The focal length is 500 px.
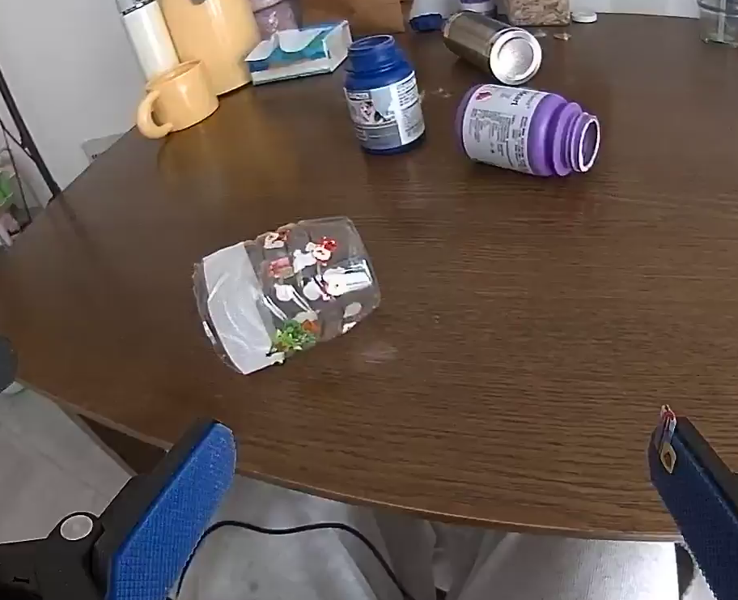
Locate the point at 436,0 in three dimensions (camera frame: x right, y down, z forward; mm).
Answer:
(101, -513, 738)

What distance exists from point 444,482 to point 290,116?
477 mm

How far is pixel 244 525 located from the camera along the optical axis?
37.9cm

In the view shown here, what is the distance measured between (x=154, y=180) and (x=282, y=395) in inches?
15.21

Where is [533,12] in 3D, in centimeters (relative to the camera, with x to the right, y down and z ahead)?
(23.0, -42.3, 61.3)

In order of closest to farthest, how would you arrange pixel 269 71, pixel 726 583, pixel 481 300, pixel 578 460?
pixel 726 583, pixel 578 460, pixel 481 300, pixel 269 71

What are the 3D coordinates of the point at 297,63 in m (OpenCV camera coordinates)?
(-0.109, -0.327, 0.637)

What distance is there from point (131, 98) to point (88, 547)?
1.363 m

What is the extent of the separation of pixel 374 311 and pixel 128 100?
3.974 ft

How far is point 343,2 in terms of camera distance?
2.429 ft

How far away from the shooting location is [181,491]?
0.087m

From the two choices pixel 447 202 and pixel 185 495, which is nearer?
pixel 185 495

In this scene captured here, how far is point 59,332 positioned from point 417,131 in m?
0.368

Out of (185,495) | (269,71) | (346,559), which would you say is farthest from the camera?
(269,71)

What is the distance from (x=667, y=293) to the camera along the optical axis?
24.6 centimetres

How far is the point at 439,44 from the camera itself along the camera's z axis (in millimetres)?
641

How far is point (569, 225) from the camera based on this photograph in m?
0.307

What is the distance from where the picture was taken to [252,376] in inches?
11.33

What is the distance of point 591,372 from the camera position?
0.750 ft

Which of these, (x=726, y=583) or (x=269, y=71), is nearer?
(x=726, y=583)

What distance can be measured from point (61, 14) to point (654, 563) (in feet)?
5.210

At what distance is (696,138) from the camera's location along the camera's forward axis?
343mm

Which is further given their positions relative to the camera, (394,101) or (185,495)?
(394,101)
